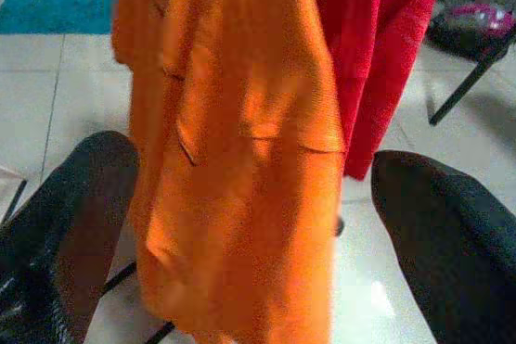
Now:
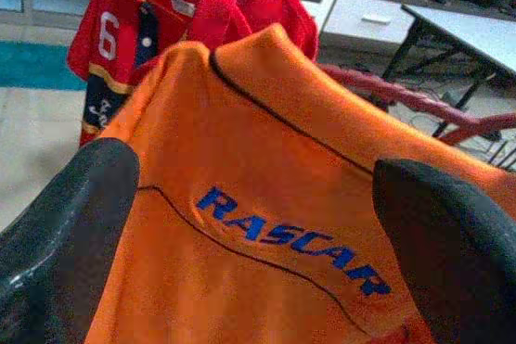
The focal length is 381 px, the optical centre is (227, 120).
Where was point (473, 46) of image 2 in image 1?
out of view
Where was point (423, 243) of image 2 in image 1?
on the gripper
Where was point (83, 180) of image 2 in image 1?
on the gripper
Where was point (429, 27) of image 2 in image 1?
out of view
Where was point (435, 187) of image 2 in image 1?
on the gripper
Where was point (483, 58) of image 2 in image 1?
out of view
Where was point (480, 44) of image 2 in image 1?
out of view
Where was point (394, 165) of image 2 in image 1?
on the gripper
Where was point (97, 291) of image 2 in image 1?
on the gripper
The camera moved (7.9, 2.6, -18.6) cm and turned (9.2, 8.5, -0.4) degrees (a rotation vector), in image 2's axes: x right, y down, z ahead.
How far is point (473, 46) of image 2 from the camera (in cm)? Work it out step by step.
Match in image 1: out of view, so can't triangulate
Depth ≈ 96.4 cm
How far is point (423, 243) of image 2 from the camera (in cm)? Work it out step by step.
Match in image 1: it moves with the camera, so can't triangulate
Depth ≈ 7.9 cm
